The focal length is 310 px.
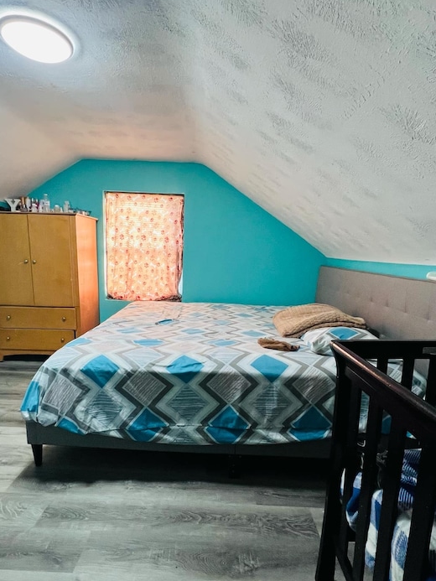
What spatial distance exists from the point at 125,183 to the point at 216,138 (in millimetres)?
1536

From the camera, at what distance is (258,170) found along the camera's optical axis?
2525 mm

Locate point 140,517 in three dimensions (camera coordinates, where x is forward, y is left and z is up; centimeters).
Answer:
(135, 36, -104)

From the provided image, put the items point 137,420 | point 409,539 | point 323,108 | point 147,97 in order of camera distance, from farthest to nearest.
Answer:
point 147,97 → point 137,420 → point 323,108 → point 409,539

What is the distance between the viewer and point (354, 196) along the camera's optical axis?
1798mm

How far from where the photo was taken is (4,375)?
9.35ft

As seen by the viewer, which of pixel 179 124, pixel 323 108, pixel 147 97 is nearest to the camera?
pixel 323 108

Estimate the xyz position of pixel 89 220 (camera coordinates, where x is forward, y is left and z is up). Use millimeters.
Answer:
(3484, 1447, 779)

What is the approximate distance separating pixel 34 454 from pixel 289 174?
7.60ft

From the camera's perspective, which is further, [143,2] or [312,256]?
[312,256]

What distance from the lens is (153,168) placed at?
3628 millimetres

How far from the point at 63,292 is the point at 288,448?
8.76ft

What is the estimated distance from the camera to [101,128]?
275cm

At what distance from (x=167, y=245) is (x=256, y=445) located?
2682mm

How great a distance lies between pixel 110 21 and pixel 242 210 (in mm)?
2362

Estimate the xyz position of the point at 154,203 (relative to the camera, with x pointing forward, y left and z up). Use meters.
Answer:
(3.74, 0.76, 1.03)

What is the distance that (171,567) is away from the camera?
3.74 feet

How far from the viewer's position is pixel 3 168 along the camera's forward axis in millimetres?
2861

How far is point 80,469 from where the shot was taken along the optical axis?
1.65 m

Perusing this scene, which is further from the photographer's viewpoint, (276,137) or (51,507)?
(276,137)

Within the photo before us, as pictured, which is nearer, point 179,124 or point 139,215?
point 179,124

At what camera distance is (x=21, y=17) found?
145 cm

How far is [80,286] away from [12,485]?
209 cm
